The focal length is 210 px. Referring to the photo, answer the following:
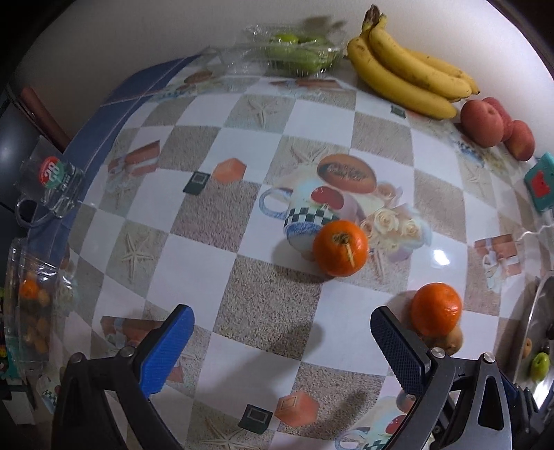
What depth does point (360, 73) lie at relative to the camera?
19.3 centimetres

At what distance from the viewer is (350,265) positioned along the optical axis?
0.396 feet

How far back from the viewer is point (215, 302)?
0.15 m

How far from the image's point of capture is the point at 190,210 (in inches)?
6.70

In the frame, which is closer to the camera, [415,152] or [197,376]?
[197,376]

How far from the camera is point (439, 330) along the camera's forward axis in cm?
10.5

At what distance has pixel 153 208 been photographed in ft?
0.57

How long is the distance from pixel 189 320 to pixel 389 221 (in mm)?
159

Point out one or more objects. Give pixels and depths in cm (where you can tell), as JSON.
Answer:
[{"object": "stem", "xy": [350, 255], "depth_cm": 12.0}, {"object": "brown round fruit", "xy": [452, 341]}]

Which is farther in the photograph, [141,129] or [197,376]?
[141,129]

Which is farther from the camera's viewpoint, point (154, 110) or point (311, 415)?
point (154, 110)

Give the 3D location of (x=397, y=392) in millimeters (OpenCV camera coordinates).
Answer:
(90, 114, 115)

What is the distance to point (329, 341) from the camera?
0.437ft

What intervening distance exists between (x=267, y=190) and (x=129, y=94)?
1.378 ft

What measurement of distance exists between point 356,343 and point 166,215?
188mm

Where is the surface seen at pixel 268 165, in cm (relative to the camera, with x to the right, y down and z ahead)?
(-1.0, -6.9, 17.8)

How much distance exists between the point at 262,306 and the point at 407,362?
0.10m

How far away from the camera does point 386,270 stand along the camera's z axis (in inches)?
5.71
